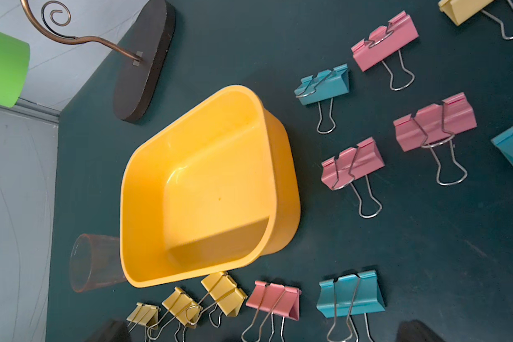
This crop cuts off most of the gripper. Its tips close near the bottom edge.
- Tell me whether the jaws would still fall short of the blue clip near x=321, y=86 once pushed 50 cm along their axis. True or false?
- False.
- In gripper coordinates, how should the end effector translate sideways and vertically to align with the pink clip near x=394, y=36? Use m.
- 0.118 m to the right, 0.083 m up.
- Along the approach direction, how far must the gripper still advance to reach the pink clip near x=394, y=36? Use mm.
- Roughly 209 mm.
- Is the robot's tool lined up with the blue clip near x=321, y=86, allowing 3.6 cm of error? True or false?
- False.
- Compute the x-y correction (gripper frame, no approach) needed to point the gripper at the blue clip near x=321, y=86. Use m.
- 0.062 m to the right, 0.041 m up.
